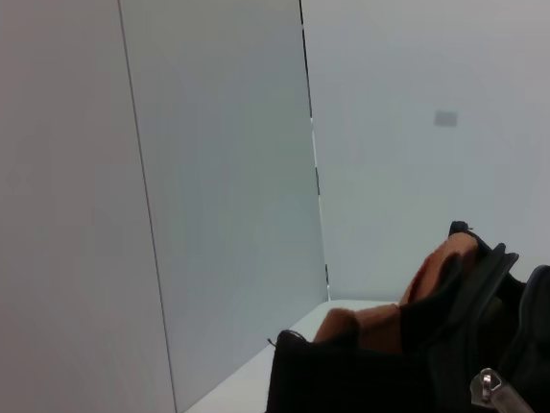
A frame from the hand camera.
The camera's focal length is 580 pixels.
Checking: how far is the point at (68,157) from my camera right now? 477 millimeters
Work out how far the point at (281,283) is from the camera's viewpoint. 785 millimeters
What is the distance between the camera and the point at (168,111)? 588 millimeters
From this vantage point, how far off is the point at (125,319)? 525 millimeters
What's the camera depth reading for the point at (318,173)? 902 millimeters
